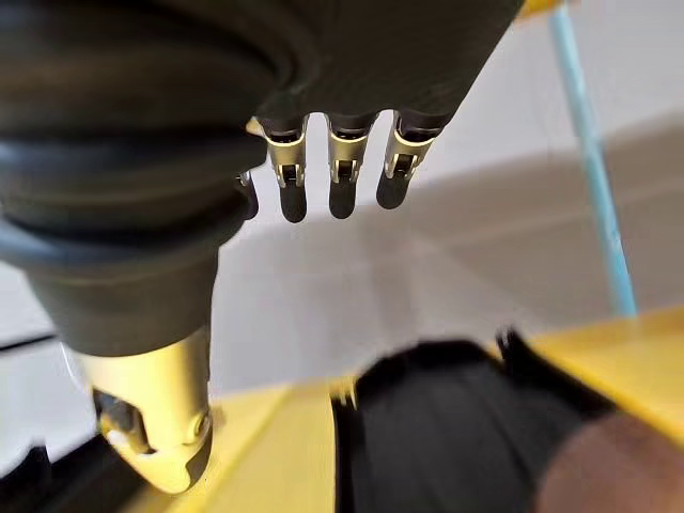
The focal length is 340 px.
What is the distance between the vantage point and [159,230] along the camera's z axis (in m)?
0.05

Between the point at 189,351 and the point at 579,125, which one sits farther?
the point at 579,125

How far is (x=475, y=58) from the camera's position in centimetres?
7.4

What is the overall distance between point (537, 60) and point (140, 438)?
2.396ft

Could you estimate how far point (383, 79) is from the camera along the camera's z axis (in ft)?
0.24

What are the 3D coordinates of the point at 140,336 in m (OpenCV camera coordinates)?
(-0.033, 0.011, 0.061)

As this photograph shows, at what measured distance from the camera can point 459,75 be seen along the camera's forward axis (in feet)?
0.26

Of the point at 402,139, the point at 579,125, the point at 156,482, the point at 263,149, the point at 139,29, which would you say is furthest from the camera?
the point at 579,125

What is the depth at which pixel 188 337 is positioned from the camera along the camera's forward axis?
67 mm

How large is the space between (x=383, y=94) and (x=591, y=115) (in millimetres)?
657

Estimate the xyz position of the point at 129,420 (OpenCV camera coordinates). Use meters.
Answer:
(-0.040, 0.030, 0.069)

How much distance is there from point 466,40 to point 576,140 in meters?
0.64

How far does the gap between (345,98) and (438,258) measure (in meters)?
0.59

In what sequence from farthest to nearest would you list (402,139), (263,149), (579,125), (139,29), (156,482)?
1. (579,125)
2. (402,139)
3. (156,482)
4. (263,149)
5. (139,29)

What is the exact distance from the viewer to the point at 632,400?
18.1 cm

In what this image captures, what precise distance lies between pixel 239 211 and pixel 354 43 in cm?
3.7

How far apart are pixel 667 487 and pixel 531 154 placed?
1.860ft

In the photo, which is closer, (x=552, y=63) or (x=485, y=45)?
(x=485, y=45)

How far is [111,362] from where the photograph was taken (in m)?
0.06

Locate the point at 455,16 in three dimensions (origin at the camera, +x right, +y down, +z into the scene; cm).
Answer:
(2.4, -4.7, 6.1)

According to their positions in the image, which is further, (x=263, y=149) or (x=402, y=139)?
(x=402, y=139)

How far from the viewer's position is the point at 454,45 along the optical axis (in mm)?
68

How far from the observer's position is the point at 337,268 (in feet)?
2.22
